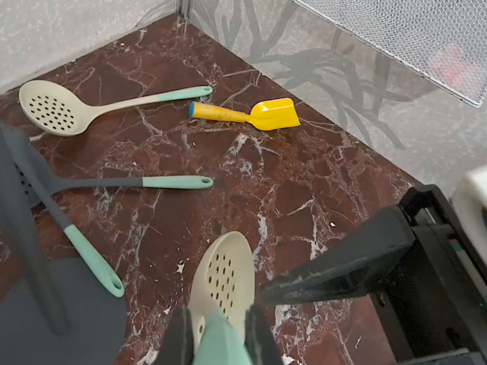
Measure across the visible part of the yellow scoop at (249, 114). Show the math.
True size ≈ 18.6 cm
Edges: (196, 117), (296, 113)
Size in the image = √((296 - 196)² + (117 - 113)²) = 100 px
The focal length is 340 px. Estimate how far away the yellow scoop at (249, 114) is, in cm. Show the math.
Depth = focal length × true size / size in the image = 340 × 18.6 / 100 = 63.2 cm
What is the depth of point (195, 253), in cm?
46.0
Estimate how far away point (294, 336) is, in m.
0.419
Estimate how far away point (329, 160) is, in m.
0.616
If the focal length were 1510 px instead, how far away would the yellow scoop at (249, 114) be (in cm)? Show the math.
Depth = focal length × true size / size in the image = 1510 × 18.6 / 100 = 280.9 cm
